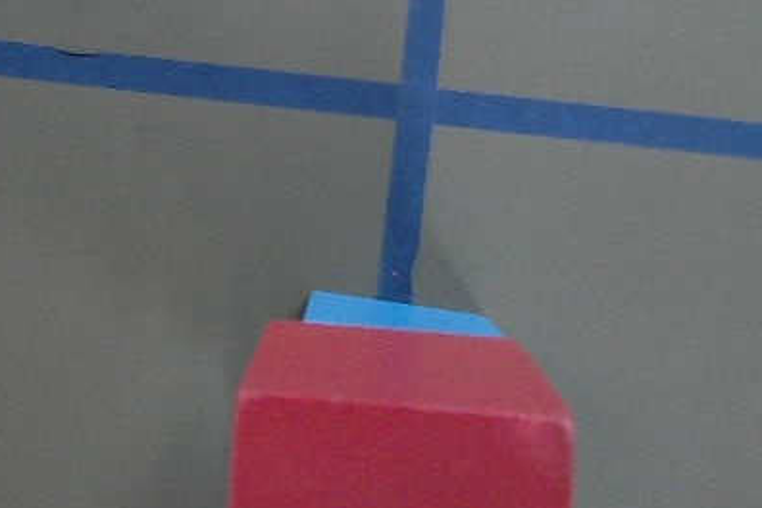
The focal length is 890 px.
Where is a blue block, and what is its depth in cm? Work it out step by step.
Pixel: (330, 308)
Endpoints: (307, 306), (497, 327)
Span in pixels = sqrt((497 - 307)^2 + (327 - 306)^2) = 191 px
Actual span: about 5.0 cm
Distance = focal length * actual span / span in pixels = 890 * 5.0 / 191 = 23.3 cm
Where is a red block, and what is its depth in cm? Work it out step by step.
Pixel: (403, 457)
Endpoints: (233, 450), (571, 467)
Span in pixels = sqrt((571 - 233)^2 + (467 - 450)^2) = 338 px
Actual span: about 5.0 cm
Distance = focal length * actual span / span in pixels = 890 * 5.0 / 338 = 13.2 cm
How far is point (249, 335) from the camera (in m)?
0.244
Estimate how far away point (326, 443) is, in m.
0.132
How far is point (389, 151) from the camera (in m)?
0.245
